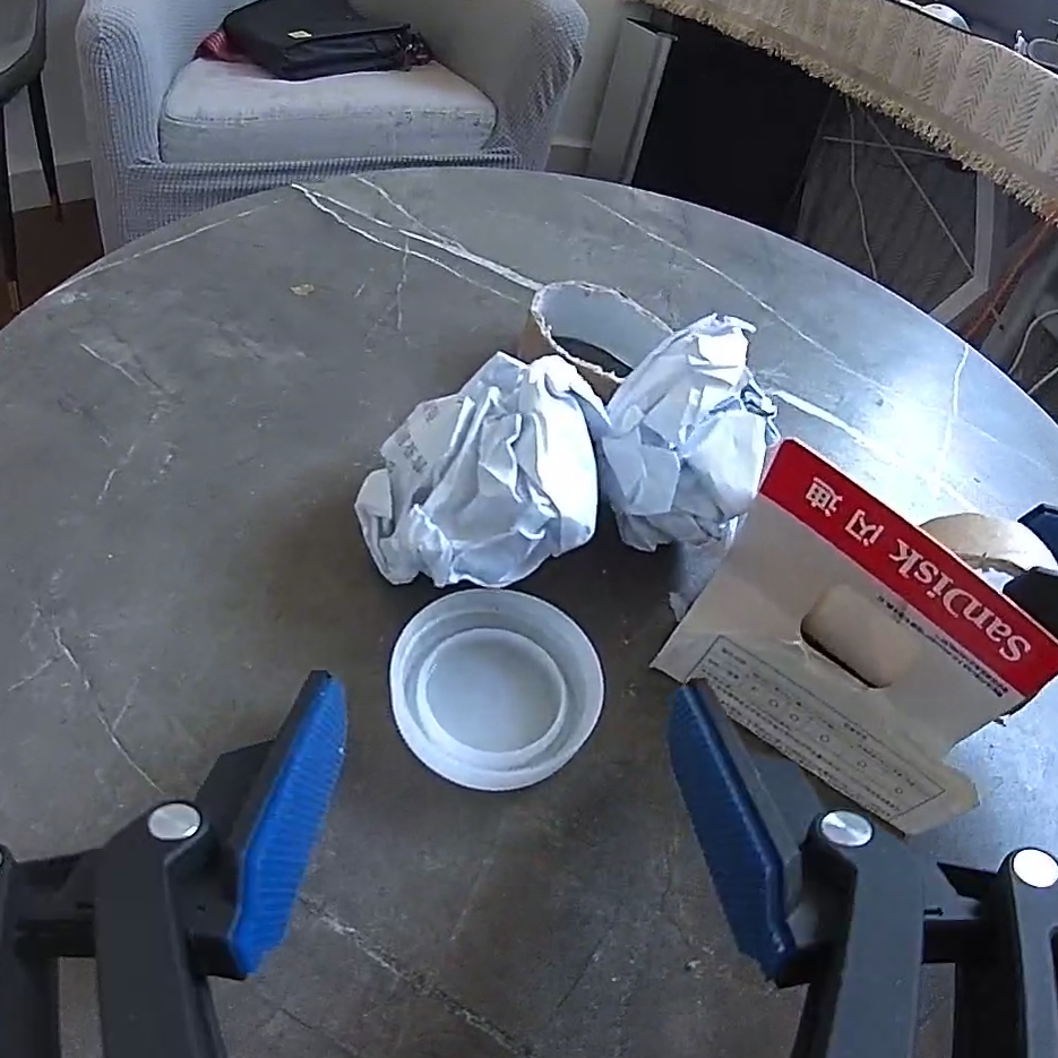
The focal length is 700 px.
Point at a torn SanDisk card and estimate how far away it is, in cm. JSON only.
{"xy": [872, 635], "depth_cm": 11.1}
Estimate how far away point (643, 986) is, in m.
0.100
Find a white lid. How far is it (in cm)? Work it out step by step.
Position in the image: (499, 705)
Endpoints: (388, 691), (605, 691)
Size in pixels = 605 - 388 = 217 px
Actual size ≈ 4.2 cm
Depth = focal length × actual size / size in pixels = 700 × 4.2 / 217 = 13.5 cm
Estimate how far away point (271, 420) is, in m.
0.174
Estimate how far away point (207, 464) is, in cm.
16.1
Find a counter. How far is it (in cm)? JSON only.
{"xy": [58, 465], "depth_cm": 15.1}
